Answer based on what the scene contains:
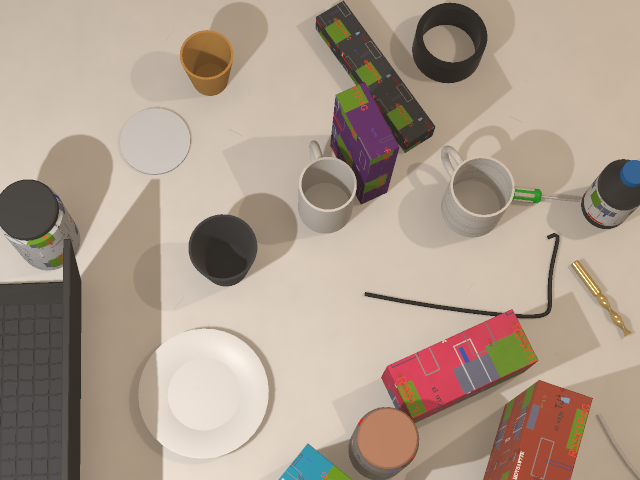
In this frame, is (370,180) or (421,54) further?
(421,54)

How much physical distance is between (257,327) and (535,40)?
0.540 metres

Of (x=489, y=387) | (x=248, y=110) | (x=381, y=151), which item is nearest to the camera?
(x=381, y=151)

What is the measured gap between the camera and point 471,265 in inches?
59.15

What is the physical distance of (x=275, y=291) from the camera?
4.876ft

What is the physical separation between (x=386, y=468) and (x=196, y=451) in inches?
10.04

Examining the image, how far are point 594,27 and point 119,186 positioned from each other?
0.671 meters

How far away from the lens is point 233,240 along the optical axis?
1484mm

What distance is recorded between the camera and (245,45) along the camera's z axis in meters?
1.574

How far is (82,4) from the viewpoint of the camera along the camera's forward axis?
158.3cm

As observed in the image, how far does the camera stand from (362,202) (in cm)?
151.2

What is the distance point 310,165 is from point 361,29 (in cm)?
22.7

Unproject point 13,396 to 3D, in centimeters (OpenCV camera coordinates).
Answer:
(-37.2, 19.0, 143.0)

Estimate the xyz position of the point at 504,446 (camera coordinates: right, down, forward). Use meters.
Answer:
(0.211, 0.236, 1.348)

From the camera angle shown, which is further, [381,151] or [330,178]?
[330,178]

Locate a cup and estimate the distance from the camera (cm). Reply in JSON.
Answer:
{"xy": [207, 61], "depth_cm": 155.6}

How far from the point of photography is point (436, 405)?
1364 mm

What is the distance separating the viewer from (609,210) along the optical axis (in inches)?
57.18
